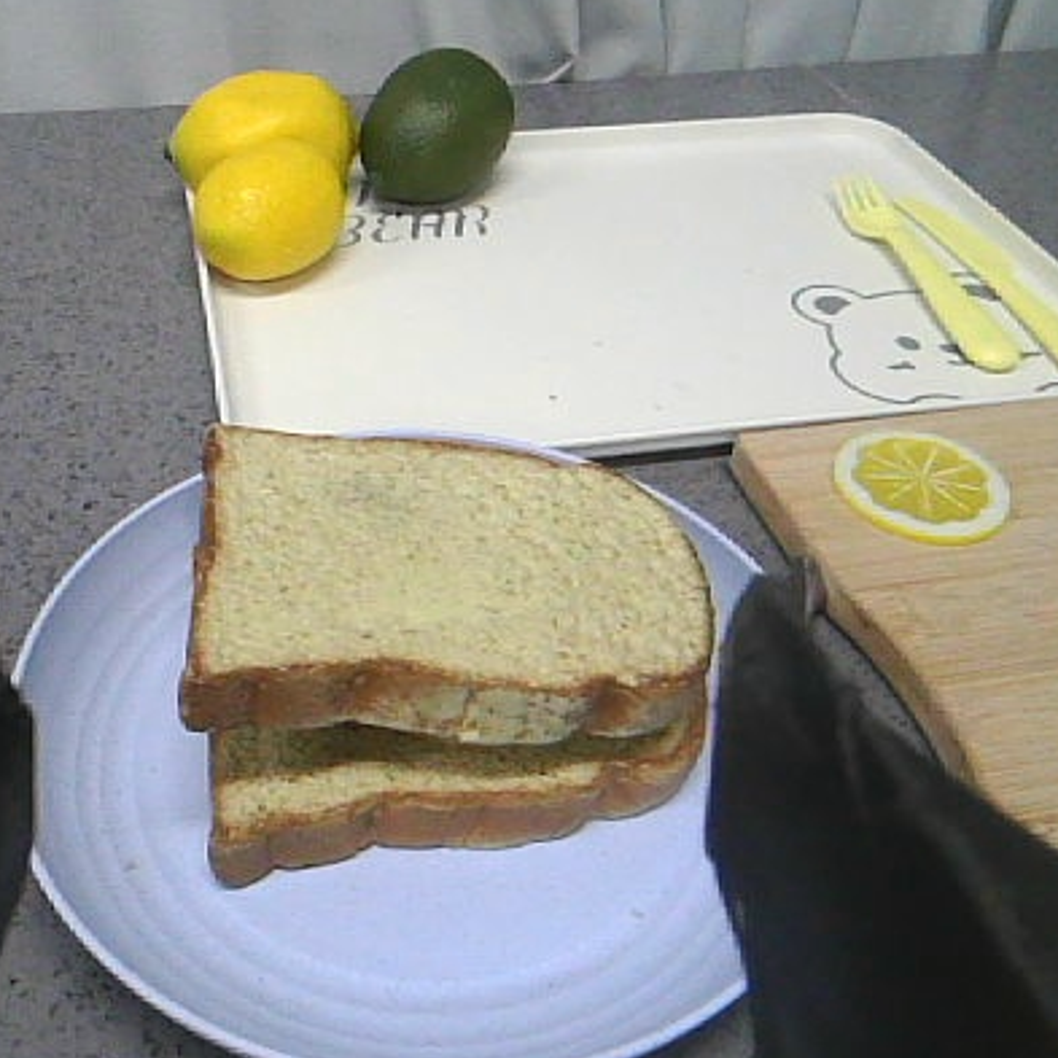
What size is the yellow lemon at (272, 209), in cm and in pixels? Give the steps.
Physical size ≈ 6.7 cm
Endpoints: (194, 232), (342, 189)
Size in pixels = sqrt((342 - 194)^2 + (232 - 189)^2) = 154 px
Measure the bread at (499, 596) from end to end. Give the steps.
Physical size ≈ 13.8 cm
Endpoints: (194, 576), (709, 610)
Size in pixels = sqrt((709 - 194)^2 + (610 - 576)^2) = 516 px
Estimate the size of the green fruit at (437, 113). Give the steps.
Physical size ≈ 7.2 cm
Endpoints: (437, 49), (437, 203)
Size in pixels = 203 - 49 = 154 px
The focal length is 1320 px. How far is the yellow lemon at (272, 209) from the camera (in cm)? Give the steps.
Distance from the camera = focal length * physical size / size in pixels = 1320 * 6.7 / 154 = 57.4 cm
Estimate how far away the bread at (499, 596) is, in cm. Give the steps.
Distance from the camera = focal length * physical size / size in pixels = 1320 * 13.8 / 516 = 35.3 cm
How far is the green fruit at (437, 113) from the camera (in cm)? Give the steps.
Distance from the camera = focal length * physical size / size in pixels = 1320 * 7.2 / 154 = 61.7 cm
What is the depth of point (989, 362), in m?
0.535
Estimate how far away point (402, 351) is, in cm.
54.2
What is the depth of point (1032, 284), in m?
0.588
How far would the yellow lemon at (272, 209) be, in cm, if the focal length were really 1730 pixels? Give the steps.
Distance from the camera = focal length * physical size / size in pixels = 1730 * 6.7 / 154 = 75.3 cm
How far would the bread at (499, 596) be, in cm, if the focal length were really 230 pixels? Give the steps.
Distance from the camera = focal length * physical size / size in pixels = 230 * 13.8 / 516 = 6.2 cm
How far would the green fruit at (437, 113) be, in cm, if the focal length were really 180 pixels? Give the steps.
Distance from the camera = focal length * physical size / size in pixels = 180 * 7.2 / 154 = 8.4 cm
